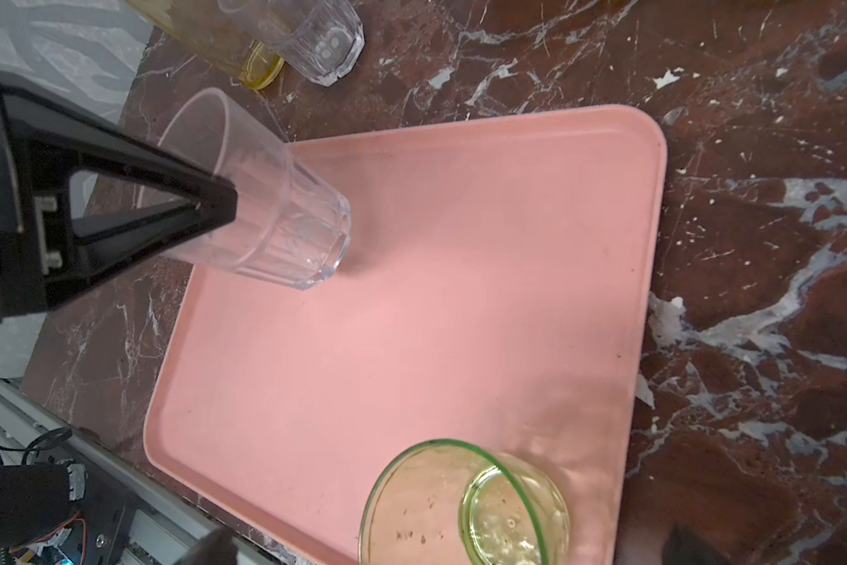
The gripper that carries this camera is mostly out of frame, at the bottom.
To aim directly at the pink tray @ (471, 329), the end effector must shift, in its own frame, down.
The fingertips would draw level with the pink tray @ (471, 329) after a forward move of 16.1 centimeters.
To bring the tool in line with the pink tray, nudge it right.
